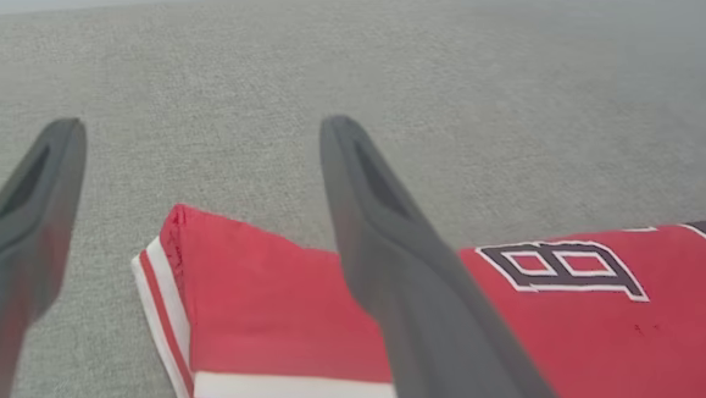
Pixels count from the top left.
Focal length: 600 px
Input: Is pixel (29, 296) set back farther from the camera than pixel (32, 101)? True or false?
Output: False
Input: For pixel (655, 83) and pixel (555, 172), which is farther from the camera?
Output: Probably pixel (655, 83).
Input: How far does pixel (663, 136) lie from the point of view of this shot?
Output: The camera is 41.2 centimetres from pixel (663, 136).
